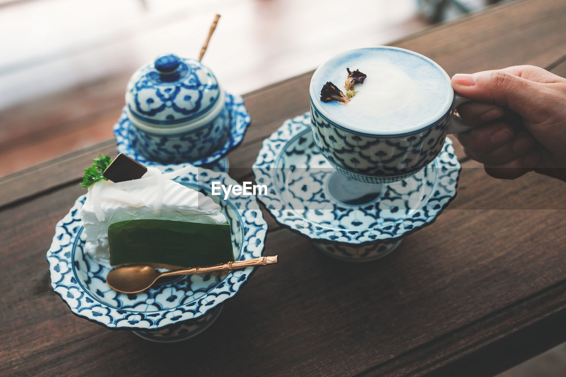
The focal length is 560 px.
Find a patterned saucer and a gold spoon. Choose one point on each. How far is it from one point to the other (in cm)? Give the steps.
Patterned saucer: at (164, 295), depth ≈ 40.3 cm
Gold spoon: at (151, 276), depth ≈ 40.5 cm
Gap in the image plane ≈ 1.7 cm
Depth gap = 40.5 - 40.3 = 0.2 cm
Straight-line distance = √(gap in the image plane² + depth gap²) = √(1.7² + 0.2²) = 1.7 cm
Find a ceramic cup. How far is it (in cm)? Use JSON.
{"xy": [384, 114], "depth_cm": 36.8}
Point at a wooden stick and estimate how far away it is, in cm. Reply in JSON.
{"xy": [208, 36], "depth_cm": 50.4}
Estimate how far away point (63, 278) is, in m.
0.377
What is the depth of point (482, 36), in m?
0.605
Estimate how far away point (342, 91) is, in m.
0.383
